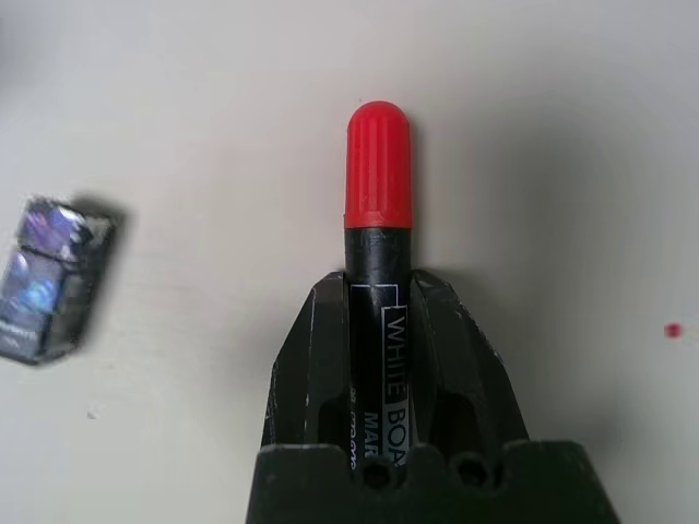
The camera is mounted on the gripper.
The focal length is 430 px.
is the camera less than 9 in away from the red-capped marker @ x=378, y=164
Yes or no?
yes
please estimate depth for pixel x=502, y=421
2.9 in
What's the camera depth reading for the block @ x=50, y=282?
4.4 in
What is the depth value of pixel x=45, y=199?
5.0 in
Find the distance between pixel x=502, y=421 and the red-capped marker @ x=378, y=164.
2.7 in
